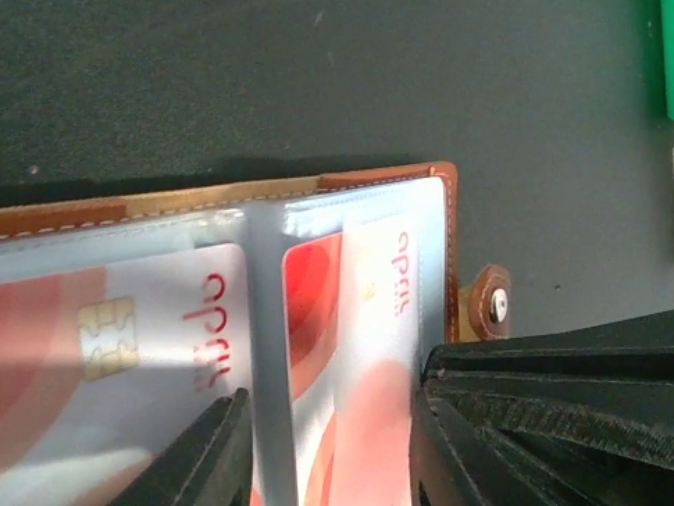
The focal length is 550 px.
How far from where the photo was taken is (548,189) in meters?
0.223

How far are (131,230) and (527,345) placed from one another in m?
0.098

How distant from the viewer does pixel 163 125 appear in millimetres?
94

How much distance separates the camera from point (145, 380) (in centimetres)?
8.3

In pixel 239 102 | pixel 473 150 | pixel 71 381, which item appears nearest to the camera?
pixel 71 381

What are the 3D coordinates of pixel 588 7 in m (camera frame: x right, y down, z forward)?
(0.116, -0.113, 0.248)

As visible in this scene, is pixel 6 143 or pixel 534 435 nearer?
pixel 6 143

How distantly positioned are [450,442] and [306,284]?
41 mm

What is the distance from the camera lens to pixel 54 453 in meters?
0.074

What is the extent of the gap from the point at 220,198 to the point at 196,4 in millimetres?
36

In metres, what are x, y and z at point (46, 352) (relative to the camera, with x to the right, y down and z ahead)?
(-0.039, 0.013, 0.072)

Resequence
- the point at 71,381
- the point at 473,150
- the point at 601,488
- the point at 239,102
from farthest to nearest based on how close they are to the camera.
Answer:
1. the point at 473,150
2. the point at 601,488
3. the point at 239,102
4. the point at 71,381

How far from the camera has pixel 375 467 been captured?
0.124m

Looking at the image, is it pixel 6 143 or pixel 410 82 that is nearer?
pixel 6 143

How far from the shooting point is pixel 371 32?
0.443 ft

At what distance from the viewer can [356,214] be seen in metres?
0.115

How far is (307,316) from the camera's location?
10.4cm

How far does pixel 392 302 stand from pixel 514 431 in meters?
0.042

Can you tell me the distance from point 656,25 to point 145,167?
1.179 feet

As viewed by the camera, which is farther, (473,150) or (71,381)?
(473,150)

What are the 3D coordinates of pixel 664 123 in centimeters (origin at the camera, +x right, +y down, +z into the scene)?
(22.1, -8.7, 36.5)

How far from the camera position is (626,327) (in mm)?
137

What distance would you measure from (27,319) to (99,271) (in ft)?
0.036
